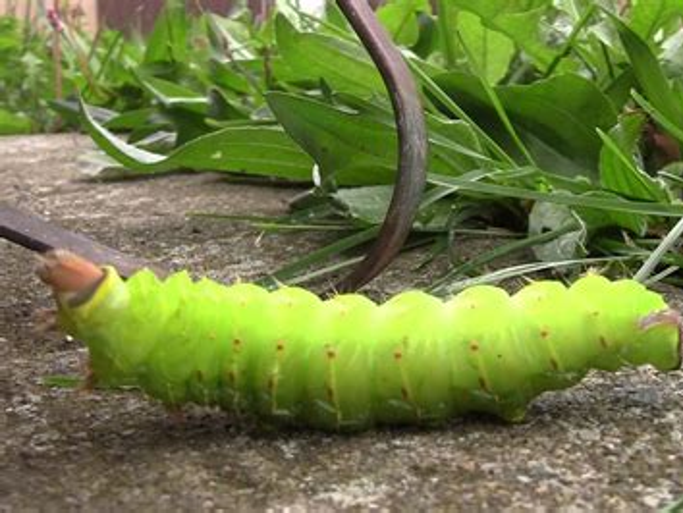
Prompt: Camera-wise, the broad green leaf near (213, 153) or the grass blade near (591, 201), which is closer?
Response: The grass blade.

